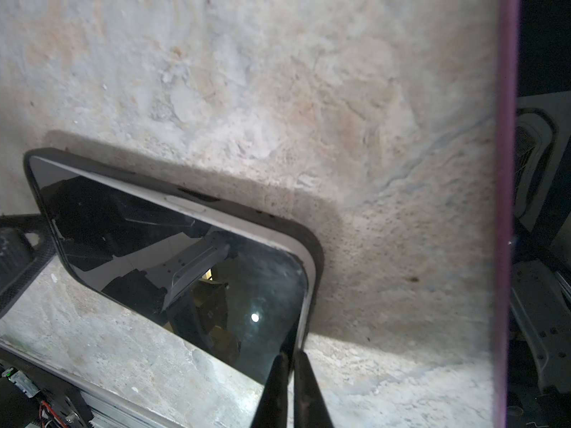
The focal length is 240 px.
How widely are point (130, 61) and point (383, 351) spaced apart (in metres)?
0.141

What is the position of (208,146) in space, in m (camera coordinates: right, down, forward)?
(-0.028, -0.023, 0.091)

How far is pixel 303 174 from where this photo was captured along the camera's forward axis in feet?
0.266

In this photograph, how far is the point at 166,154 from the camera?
9.9cm

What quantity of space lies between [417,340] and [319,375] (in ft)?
0.167

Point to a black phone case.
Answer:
[252, 218]

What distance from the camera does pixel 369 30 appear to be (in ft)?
0.204

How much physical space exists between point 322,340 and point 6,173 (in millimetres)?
209

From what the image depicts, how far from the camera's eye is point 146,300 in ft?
0.387

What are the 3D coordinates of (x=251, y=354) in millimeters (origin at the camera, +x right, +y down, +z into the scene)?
(-15, 56, 98)

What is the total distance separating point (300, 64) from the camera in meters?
0.070

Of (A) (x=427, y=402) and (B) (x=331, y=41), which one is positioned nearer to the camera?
(B) (x=331, y=41)

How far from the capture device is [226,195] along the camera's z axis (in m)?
0.095

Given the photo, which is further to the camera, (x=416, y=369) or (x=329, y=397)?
(x=329, y=397)

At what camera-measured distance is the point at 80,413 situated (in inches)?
10.08

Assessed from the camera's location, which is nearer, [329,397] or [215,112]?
[215,112]

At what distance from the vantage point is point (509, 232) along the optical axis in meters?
0.063

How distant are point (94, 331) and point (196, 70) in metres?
0.212
